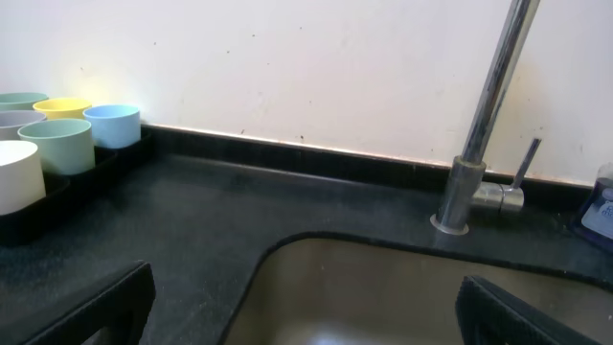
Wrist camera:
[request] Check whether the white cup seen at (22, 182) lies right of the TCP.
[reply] Nope
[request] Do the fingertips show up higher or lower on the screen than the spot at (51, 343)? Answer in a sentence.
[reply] In the picture, the fingertips appear higher than the spot at (51, 343).
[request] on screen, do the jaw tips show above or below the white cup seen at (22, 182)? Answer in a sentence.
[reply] The jaw tips appear below the white cup seen at (22, 182) in the image.
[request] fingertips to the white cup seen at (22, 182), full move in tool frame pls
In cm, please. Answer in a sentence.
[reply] The TCP reaches the white cup seen at (22, 182) after a tool-frame translation of 30.2 cm to the left, 8.6 cm down and 21.0 cm forward.
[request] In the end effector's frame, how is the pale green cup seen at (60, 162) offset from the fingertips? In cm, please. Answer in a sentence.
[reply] It's 31.3 cm to the left, 9.5 cm down and 27.7 cm forward in the gripper's frame.
